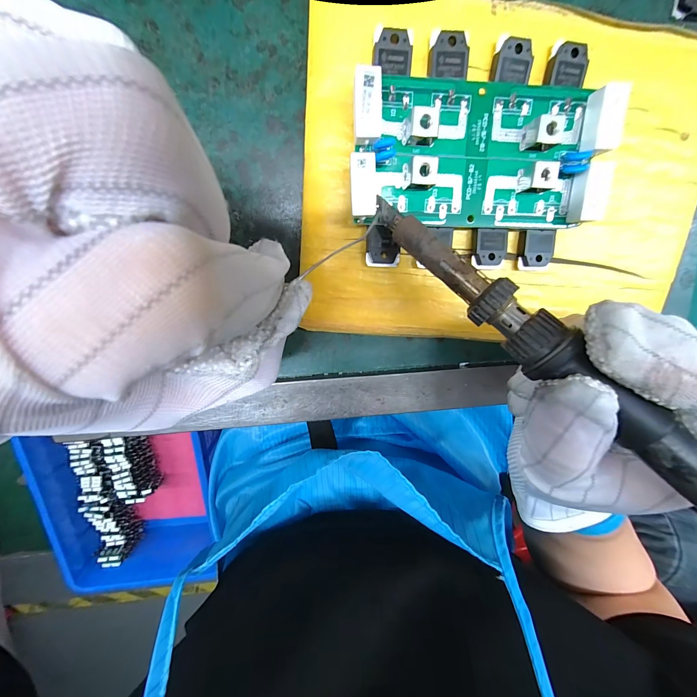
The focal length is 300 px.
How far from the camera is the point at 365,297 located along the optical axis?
0.15 meters

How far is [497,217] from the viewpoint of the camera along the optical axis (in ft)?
0.45

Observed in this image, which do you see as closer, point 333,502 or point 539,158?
point 539,158

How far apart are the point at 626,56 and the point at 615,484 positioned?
0.580ft

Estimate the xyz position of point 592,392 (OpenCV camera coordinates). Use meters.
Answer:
(0.069, 0.012, 0.085)

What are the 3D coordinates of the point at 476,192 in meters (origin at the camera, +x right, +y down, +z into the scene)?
(0.055, -0.068, 0.132)

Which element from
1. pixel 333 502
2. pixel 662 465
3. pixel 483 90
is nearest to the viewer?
pixel 662 465

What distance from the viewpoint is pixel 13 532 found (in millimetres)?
1008

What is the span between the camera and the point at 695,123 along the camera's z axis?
142mm

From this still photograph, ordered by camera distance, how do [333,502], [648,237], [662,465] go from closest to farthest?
[662,465], [648,237], [333,502]

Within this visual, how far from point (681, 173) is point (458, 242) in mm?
112

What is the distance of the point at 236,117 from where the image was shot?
13.6cm

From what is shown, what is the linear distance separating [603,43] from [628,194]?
2.49 inches

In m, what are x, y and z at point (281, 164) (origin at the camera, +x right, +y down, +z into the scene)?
(-0.031, -0.086, 0.142)

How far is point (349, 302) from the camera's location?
0.487 ft

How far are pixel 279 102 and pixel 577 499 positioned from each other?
8.19 inches

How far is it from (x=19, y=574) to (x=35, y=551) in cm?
6.9

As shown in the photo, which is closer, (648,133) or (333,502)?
(648,133)

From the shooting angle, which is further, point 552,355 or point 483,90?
point 483,90

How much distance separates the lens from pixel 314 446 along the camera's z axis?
29.0 centimetres

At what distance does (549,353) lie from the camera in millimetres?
100

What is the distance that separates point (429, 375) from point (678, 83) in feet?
0.56

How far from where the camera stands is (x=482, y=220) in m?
0.14
